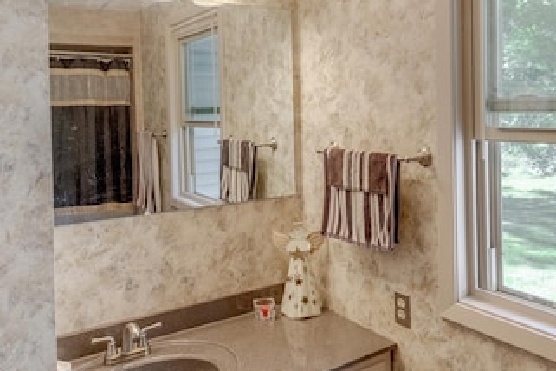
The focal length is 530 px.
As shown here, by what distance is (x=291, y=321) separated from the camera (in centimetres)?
211

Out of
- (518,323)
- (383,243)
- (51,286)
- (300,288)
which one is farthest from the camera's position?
(300,288)

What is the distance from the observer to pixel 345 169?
6.31 ft

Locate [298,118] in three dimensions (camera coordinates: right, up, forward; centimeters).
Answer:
(9, 29, 228)

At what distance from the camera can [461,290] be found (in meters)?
1.68

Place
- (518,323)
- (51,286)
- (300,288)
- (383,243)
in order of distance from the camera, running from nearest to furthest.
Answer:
(51,286), (518,323), (383,243), (300,288)

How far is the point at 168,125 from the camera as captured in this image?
192 centimetres

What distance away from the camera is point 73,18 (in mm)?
1741

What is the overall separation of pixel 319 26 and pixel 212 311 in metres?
1.22

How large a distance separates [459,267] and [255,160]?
900 mm

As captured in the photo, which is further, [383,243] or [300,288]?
[300,288]

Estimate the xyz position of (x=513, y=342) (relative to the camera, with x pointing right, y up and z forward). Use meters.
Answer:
(0.66, -0.44, 1.50)

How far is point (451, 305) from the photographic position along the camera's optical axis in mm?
1686

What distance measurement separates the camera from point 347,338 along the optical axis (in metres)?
1.95

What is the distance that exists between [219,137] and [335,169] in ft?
1.52

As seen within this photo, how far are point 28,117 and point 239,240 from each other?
1164mm

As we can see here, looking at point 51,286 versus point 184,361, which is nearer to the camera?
point 51,286

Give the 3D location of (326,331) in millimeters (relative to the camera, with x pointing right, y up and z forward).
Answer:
(184, -553, 2014)

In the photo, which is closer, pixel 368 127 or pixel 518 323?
pixel 518 323

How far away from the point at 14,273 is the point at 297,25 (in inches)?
62.4

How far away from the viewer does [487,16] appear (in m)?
1.60

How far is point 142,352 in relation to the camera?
1808mm

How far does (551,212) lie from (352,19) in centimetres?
98
